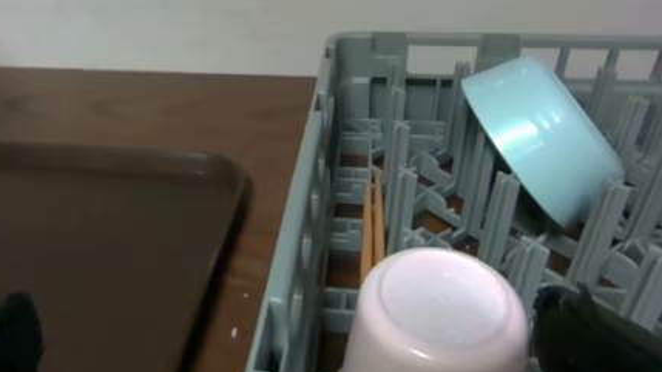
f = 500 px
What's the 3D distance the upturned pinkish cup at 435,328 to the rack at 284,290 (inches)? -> 2.2 in
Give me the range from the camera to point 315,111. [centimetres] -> 31.7 cm
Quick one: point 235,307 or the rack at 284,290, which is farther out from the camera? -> point 235,307
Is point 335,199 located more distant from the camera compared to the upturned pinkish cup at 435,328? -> yes
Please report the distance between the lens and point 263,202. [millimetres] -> 406 mm
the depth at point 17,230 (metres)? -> 0.364 m
